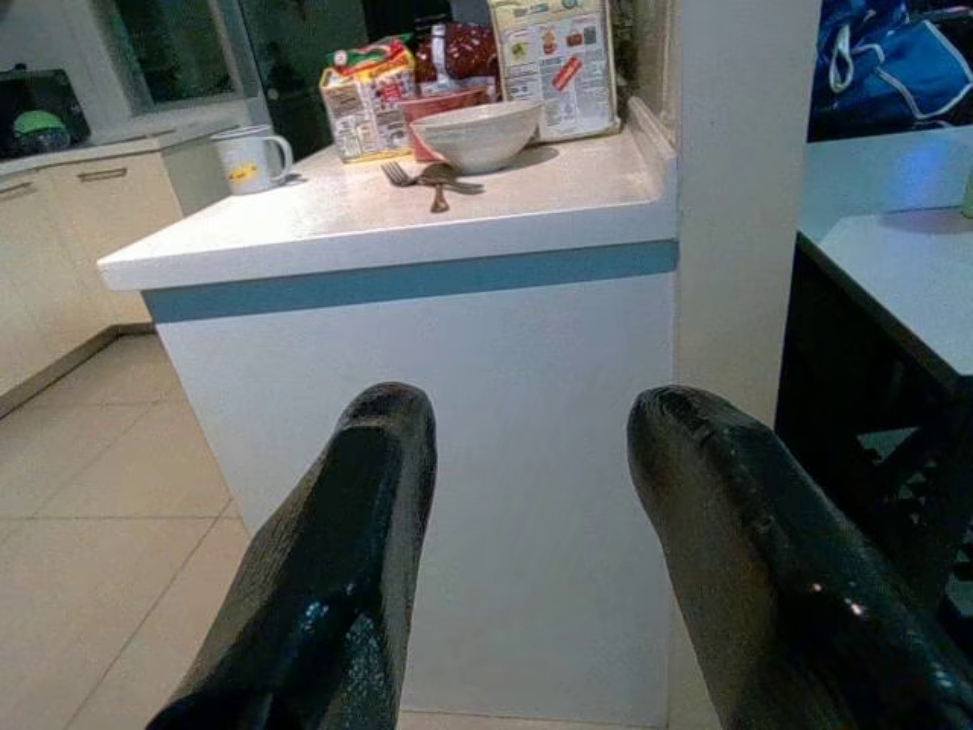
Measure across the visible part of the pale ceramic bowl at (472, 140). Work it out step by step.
Real size ~ 12.3 cm
Opposite edges: (428, 148), (536, 129)
Size in the image = sqrt((536 - 428)**2 + (148 - 129)**2) = 110 px
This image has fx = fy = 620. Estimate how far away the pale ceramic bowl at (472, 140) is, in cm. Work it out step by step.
Distance from the camera = focal length * real size / size in the image = 620 * 12.3 / 110 = 69.3 cm
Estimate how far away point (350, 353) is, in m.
0.64
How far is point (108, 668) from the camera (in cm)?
110.8
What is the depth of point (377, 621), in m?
0.06
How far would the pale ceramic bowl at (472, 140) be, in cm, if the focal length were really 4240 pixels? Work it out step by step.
Distance from the camera = focal length * real size / size in the image = 4240 * 12.3 / 110 = 474.1 cm
